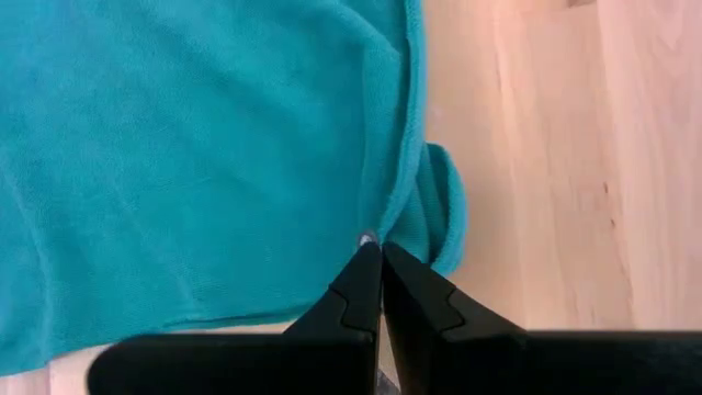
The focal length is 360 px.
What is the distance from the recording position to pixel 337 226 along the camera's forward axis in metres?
0.175

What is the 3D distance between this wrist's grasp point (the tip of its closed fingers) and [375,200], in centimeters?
5.6

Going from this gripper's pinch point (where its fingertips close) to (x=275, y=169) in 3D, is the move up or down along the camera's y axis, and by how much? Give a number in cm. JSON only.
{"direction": "up", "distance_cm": 3.4}

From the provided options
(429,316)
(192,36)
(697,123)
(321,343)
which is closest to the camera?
(321,343)

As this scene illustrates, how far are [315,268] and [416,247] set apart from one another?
5.2cm

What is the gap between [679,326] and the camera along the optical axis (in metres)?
0.154

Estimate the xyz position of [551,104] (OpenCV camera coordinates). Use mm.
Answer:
(93, -43, 163)

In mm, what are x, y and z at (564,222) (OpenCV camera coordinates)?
(98, 11, 161)

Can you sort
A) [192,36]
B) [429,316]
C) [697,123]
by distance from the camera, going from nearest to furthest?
[429,316] → [697,123] → [192,36]

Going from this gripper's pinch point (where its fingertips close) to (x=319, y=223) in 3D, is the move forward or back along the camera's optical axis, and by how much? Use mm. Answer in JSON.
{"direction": "forward", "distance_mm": 68}

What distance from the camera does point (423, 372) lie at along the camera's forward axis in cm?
6.7

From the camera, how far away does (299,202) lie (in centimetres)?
17.9

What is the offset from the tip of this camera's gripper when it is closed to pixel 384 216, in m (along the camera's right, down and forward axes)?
(0.005, -0.011, 0.049)

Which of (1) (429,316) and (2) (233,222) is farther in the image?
(2) (233,222)

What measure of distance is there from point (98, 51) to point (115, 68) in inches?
0.65

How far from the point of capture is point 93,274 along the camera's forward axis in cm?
20.3

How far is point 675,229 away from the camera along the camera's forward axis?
0.504 feet

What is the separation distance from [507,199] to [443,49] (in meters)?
0.078

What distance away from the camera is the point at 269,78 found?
0.596ft

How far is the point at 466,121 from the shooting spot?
17.0 cm

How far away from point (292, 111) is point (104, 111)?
115mm

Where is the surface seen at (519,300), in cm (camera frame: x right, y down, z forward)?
(7.9, 4.7, 16.5)

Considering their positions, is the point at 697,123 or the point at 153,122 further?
the point at 153,122

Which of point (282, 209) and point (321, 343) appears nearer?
point (321, 343)

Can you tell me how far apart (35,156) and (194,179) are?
109 millimetres

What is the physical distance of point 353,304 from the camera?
6.6 centimetres

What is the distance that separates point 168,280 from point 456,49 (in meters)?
0.191
